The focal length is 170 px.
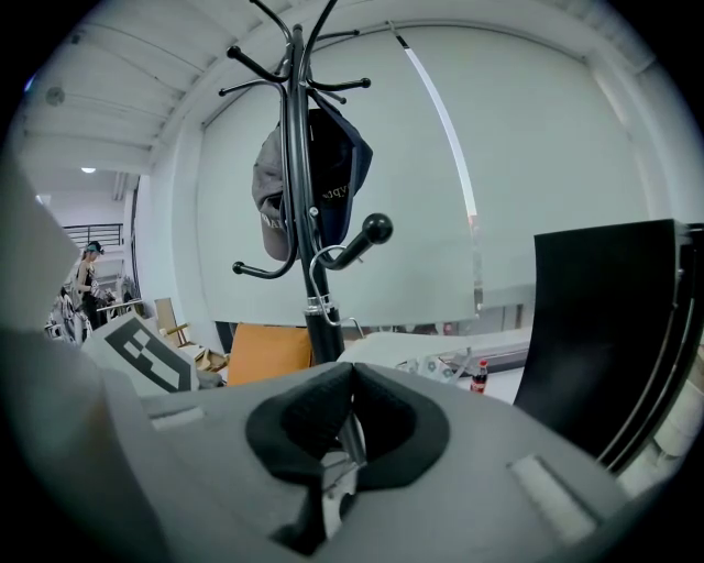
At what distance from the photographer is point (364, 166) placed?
0.223 m

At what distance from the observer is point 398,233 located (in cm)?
60.7

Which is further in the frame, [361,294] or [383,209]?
[361,294]

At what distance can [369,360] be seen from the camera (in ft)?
0.473

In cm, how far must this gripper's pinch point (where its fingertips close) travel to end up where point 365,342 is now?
4.8

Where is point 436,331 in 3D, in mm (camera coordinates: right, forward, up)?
(533, 986, -329)

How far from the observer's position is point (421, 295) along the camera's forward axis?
2.018 ft

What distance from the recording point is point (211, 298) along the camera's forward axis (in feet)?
3.419

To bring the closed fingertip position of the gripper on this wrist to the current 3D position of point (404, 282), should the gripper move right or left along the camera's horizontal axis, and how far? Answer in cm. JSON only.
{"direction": "right", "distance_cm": 20.3}

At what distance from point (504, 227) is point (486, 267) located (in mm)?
177

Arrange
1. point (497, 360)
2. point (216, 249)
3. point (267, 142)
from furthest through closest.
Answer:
point (216, 249) > point (497, 360) > point (267, 142)

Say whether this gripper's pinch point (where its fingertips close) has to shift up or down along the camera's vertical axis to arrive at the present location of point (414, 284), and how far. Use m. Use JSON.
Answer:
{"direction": "up", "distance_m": 0.039}

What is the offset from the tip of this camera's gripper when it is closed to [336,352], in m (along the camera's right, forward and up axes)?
(-0.018, 0.120, -0.050)

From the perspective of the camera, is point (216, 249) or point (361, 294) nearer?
point (361, 294)

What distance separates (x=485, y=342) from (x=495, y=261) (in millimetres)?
650

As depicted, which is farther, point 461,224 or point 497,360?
point 497,360

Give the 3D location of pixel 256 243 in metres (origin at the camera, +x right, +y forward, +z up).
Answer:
(-0.528, 0.821, 0.203)

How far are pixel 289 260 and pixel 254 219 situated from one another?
0.794m

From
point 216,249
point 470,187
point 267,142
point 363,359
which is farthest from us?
point 216,249

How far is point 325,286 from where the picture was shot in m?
0.227

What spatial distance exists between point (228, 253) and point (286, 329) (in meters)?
0.723

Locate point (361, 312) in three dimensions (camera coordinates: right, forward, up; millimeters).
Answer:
(33, 692, -136)

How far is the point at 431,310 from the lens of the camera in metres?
0.612

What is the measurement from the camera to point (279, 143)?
0.238 meters

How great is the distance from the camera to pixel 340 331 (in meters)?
0.234

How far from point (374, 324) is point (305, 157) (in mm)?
626

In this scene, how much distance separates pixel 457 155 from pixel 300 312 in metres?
0.971
